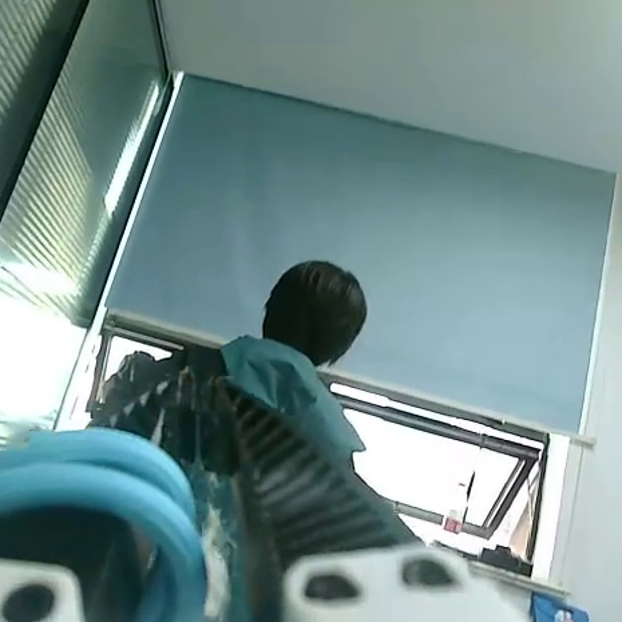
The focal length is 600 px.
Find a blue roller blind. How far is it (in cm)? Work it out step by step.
Position in the image: (368, 246)
Endpoints: (144, 199), (597, 305)
Apparent size = √((597 − 144)² + (305 − 199)²) = 465 px
Actual size ≈ 165.2 cm
Depth = focal length × actual size ÷ apparent size = 600 × 165.2 ÷ 465 = 213.2 cm
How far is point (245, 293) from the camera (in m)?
2.163
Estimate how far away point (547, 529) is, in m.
2.109
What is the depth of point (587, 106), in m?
1.841
